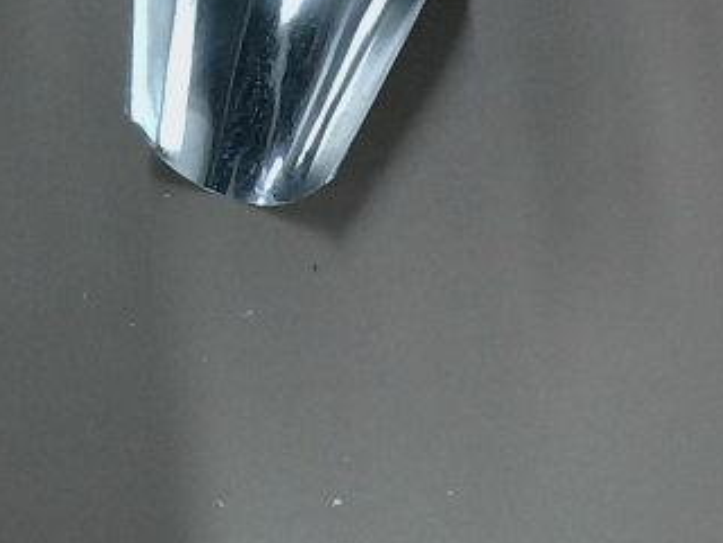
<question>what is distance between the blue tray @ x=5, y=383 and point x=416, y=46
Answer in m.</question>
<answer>Blue tray not visible</answer>
